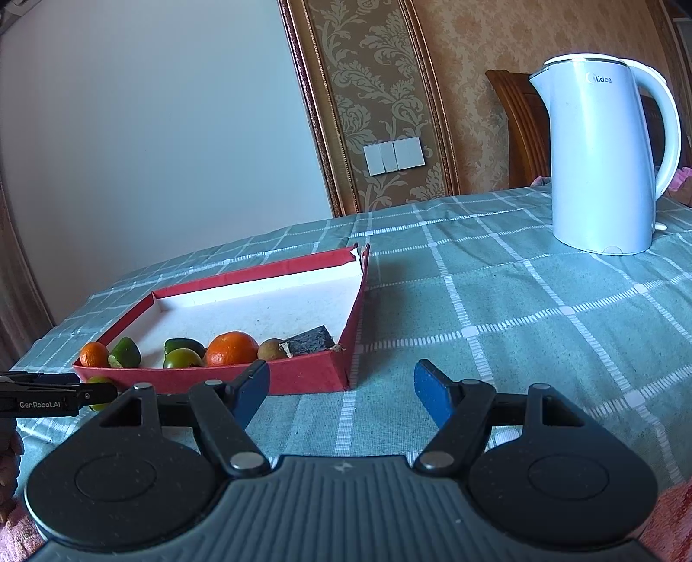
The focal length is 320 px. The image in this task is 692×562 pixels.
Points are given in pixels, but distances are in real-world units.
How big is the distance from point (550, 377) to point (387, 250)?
30.0cm

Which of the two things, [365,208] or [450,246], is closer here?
[450,246]

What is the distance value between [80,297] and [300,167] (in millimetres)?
963

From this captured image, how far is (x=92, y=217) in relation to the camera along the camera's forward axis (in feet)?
2.81

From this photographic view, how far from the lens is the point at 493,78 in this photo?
0.83 metres

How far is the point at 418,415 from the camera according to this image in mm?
175

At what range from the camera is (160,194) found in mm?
875

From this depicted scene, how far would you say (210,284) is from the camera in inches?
15.91

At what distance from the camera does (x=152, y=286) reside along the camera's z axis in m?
0.59

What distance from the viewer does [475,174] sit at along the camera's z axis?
97.8 cm

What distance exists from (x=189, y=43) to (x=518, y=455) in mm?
1146

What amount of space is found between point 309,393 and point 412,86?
922mm

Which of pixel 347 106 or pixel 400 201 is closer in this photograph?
pixel 347 106

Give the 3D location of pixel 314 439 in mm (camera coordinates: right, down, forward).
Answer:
(-17, 89, 176)

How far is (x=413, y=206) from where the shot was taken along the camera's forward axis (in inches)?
24.99

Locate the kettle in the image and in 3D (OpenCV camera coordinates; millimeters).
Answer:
(606, 160), at (283, -137, 241)

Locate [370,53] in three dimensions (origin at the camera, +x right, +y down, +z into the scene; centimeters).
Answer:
(8.0, -67.7, 75.3)

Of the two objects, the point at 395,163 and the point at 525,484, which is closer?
the point at 525,484
